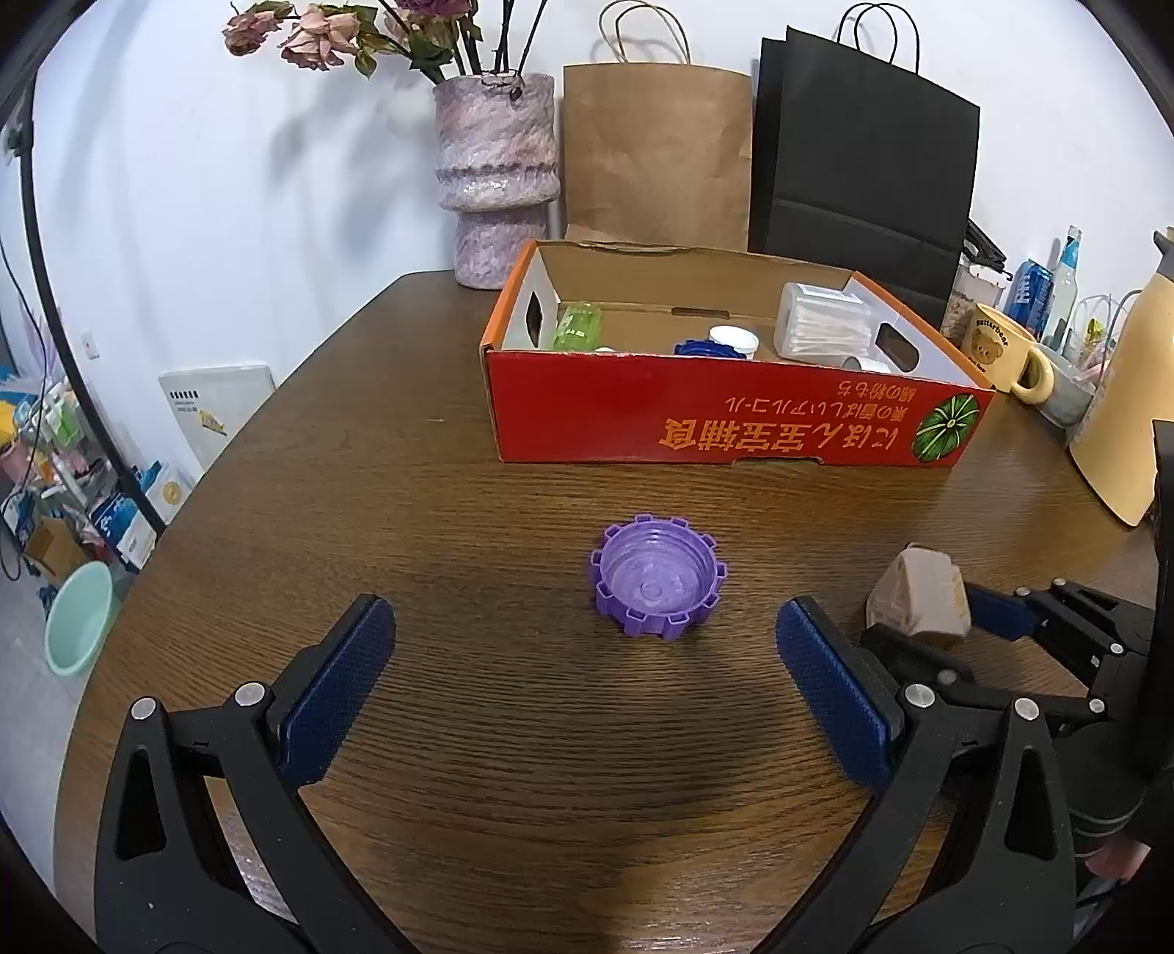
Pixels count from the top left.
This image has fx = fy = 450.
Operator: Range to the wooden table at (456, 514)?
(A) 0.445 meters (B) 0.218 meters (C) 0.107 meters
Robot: B
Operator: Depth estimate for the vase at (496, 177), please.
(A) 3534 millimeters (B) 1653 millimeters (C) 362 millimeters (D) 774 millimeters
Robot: C
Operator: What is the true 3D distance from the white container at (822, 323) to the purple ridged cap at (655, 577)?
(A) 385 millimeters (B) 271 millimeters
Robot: B
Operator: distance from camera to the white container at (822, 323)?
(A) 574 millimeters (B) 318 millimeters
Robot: B
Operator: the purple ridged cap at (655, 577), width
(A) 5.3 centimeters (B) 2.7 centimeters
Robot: A
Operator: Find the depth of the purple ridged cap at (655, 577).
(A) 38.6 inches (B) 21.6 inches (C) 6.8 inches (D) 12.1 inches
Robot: C
